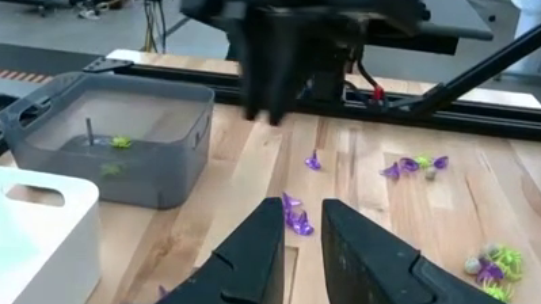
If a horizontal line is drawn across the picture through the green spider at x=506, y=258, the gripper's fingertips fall above it.
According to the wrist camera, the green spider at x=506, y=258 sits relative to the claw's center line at 17.7 cm down.
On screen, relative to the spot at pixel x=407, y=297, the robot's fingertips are higher.
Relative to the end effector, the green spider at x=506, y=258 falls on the right.
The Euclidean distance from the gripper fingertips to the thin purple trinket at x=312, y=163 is 42.2 cm.
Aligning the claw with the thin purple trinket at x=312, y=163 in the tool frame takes 4.6 cm right and 15.0 cm down.
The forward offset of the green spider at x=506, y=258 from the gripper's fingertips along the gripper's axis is 23.6 cm.
